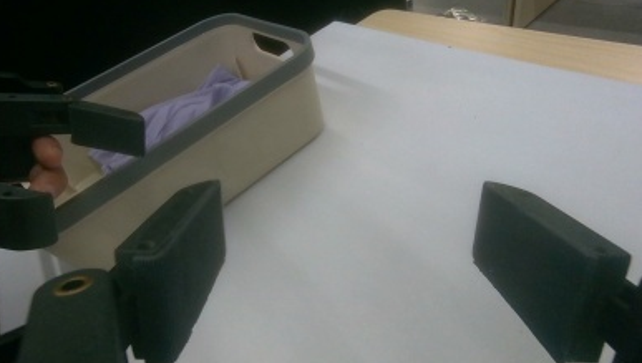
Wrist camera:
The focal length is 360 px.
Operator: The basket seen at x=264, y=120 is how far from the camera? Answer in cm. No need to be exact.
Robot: Estimated at 30 cm.
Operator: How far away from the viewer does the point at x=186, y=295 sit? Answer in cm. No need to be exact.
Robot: Estimated at 6 cm.
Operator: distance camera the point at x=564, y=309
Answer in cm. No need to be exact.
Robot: Its depth is about 6 cm.
